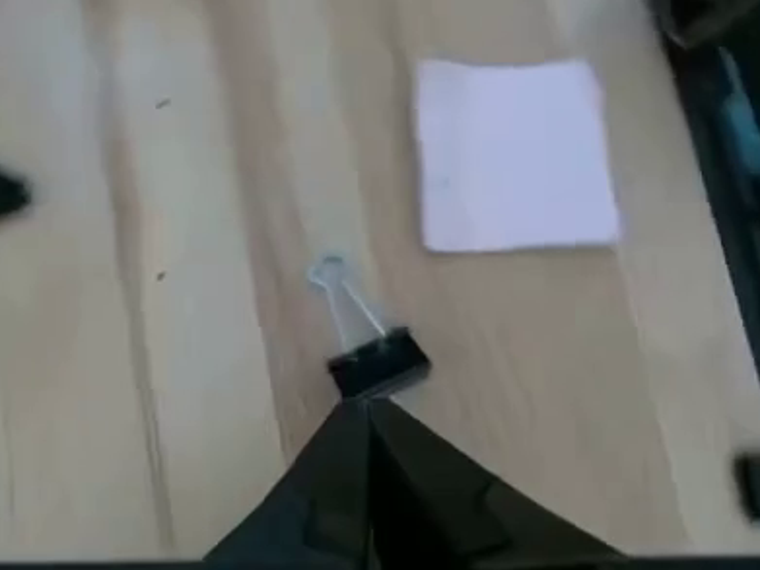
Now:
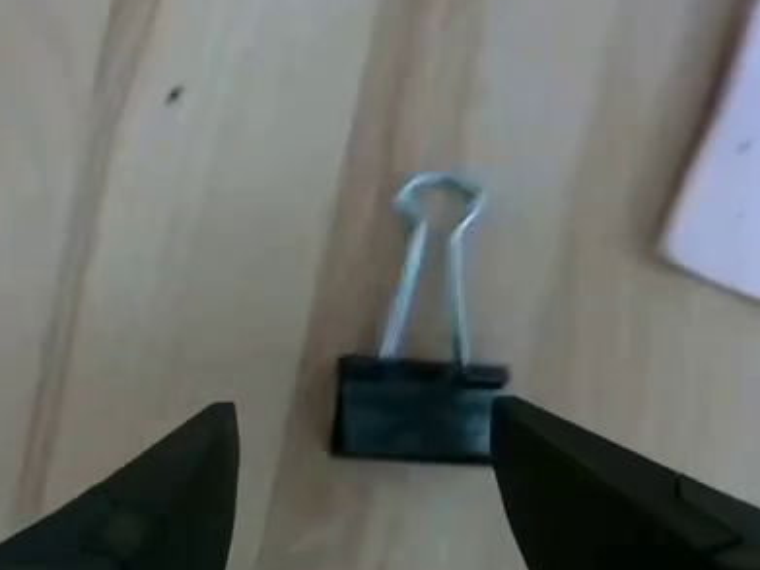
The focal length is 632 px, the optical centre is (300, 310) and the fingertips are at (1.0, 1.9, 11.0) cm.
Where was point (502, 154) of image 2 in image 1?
[333, 234]
